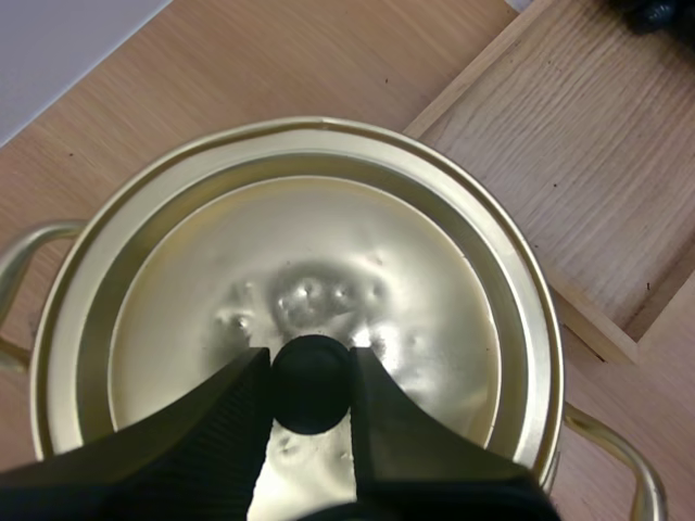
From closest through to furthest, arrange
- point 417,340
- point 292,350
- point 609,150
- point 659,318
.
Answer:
point 292,350 → point 417,340 → point 659,318 → point 609,150

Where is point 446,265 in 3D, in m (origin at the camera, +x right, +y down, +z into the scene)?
(0.033, 0.004, 0.149)

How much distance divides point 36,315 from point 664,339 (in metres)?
0.324

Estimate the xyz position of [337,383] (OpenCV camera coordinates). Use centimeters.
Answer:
(-0.4, 3.7, 12.2)

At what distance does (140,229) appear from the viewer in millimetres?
136

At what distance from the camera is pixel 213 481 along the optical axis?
8.2cm

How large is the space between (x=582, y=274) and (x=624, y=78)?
116 mm

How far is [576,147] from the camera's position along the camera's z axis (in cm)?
22.9

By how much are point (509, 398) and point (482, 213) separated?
0.211ft

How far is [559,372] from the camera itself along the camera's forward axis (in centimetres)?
14.2

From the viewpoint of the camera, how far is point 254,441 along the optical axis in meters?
0.110

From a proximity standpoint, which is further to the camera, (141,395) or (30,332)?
(30,332)

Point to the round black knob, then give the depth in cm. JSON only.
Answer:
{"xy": [311, 383], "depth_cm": 12.2}

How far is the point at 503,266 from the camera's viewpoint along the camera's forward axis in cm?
14.4

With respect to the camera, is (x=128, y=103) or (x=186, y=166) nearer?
(x=186, y=166)

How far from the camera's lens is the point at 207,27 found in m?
0.232

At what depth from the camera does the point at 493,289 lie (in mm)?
147

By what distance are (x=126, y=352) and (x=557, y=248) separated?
202 mm
